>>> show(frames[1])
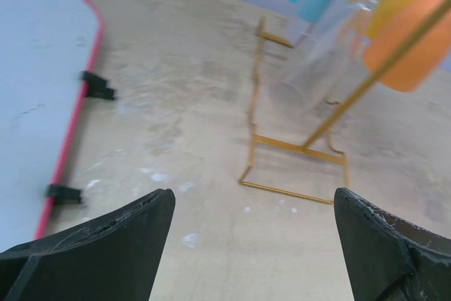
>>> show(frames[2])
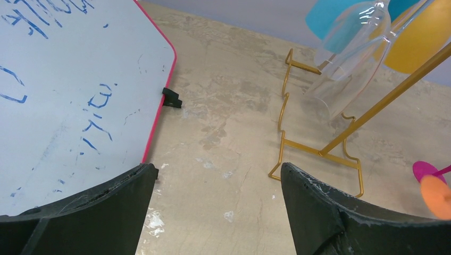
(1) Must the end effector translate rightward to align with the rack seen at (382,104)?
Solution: Yes.
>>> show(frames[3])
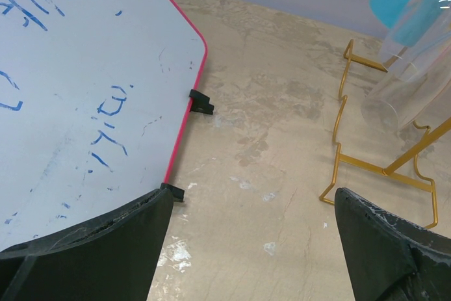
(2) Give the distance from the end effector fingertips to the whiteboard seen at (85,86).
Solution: Roughly 9.3 inches.
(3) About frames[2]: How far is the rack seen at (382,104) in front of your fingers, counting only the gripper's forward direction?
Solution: Roughly 5.3 inches.
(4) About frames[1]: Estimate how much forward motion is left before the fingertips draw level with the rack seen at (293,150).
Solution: Roughly 7.4 inches.
